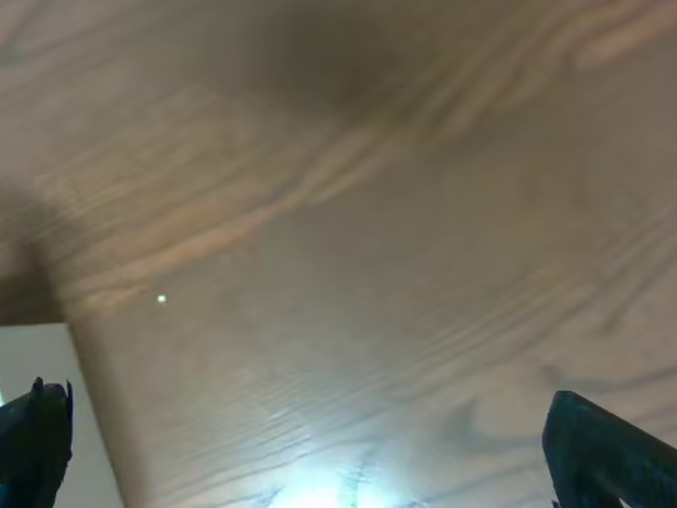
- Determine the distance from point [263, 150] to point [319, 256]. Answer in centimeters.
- 9.5 cm
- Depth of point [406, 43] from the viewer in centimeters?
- 38.1 cm
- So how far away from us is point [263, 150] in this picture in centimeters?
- 37.8 cm
